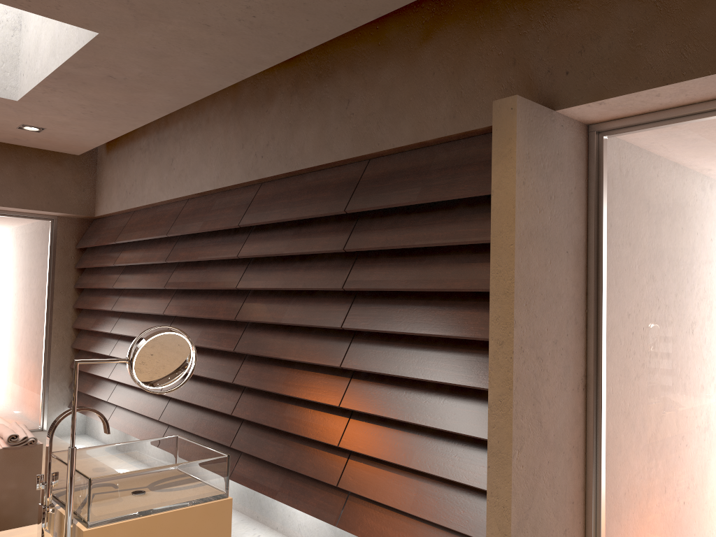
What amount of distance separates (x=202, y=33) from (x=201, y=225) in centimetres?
153

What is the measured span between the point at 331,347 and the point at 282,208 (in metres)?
0.87

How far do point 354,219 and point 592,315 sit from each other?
1243 mm

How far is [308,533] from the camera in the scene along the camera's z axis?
3390 millimetres

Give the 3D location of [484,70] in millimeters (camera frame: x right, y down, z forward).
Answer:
(521, -814, 2548)

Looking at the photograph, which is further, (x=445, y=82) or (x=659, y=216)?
(x=445, y=82)

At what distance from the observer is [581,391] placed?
239 centimetres

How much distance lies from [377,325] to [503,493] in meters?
0.99

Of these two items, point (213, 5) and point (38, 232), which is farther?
point (38, 232)

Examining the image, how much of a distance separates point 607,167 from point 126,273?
13.1 ft

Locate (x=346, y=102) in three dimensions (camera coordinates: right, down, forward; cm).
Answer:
(-6, -85, 319)

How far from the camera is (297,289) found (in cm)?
330

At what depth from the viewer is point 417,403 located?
2673 millimetres

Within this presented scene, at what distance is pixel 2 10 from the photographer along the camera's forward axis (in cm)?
393

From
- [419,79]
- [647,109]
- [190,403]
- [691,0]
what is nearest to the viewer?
[691,0]

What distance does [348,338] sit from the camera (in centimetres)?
308

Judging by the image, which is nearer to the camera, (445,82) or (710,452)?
(710,452)

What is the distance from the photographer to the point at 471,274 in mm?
2484

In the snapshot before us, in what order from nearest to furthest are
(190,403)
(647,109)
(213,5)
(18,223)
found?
1. (647,109)
2. (213,5)
3. (190,403)
4. (18,223)

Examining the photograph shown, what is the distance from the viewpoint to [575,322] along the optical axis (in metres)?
2.36

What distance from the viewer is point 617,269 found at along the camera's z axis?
2.38 meters

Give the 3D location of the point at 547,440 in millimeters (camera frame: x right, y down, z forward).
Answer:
(679, 614, 2217)

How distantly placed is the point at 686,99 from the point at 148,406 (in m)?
4.01
